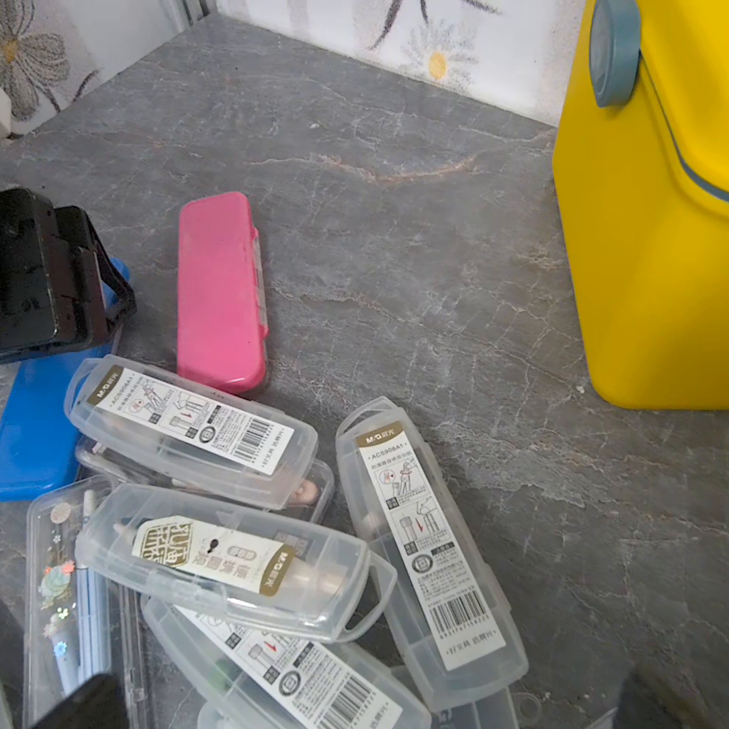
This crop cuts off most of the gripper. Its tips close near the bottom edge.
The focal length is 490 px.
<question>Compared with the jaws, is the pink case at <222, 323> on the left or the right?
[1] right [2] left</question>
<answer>2</answer>
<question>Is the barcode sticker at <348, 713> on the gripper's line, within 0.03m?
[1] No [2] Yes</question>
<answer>1</answer>
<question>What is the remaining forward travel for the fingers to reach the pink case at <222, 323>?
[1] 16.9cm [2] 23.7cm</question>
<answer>2</answer>
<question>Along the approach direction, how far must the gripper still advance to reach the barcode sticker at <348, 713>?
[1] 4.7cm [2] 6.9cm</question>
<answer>1</answer>
